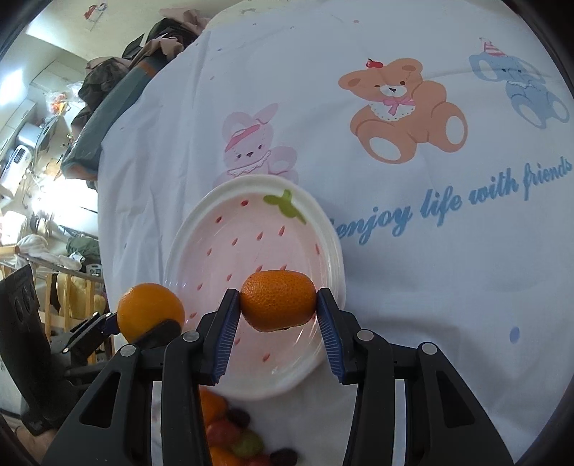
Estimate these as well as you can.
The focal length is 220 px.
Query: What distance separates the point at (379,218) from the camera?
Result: 142 millimeters.
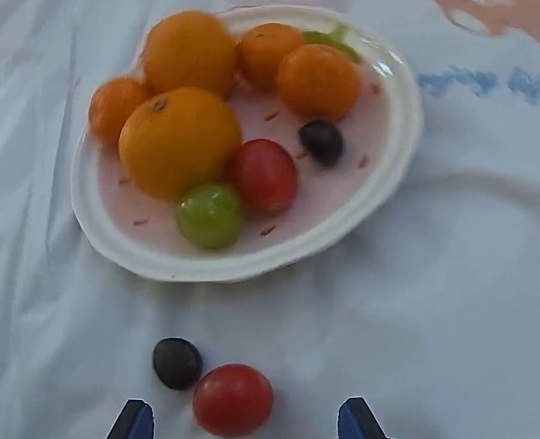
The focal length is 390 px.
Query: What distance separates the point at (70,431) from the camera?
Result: 158 millimeters.
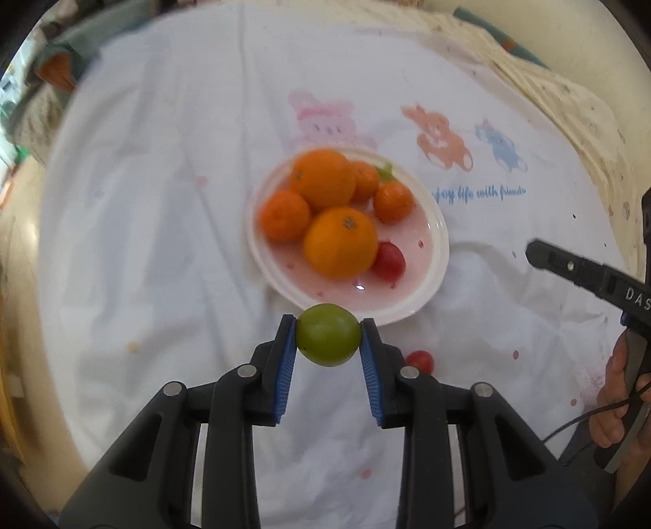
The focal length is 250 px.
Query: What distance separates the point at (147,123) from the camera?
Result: 225 millimeters.
